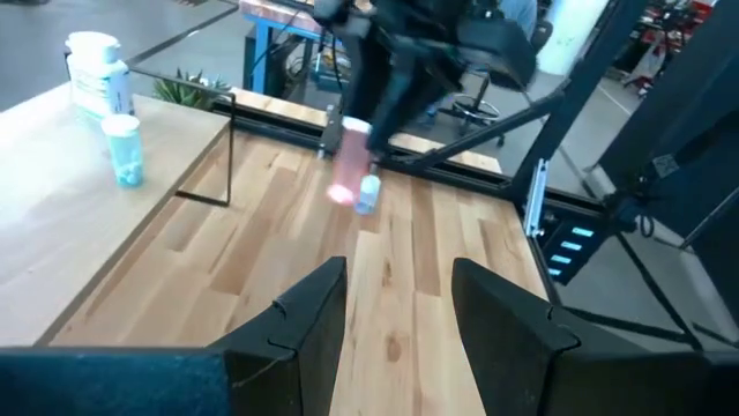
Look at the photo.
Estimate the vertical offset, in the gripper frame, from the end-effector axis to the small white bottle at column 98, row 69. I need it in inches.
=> The gripper's vertical error to the small white bottle at column 98, row 69, expressed in its own frame, is 2.4 in up.
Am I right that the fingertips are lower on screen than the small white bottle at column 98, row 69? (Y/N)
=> Y.
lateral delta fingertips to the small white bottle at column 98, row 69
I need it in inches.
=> Laterally, the small white bottle at column 98, row 69 lies away from the gripper tips by 11.2 in left.
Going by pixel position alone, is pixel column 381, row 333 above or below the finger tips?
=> Pixel column 381, row 333 appears below the finger tips in the image.
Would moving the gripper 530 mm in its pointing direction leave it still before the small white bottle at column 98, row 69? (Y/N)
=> N
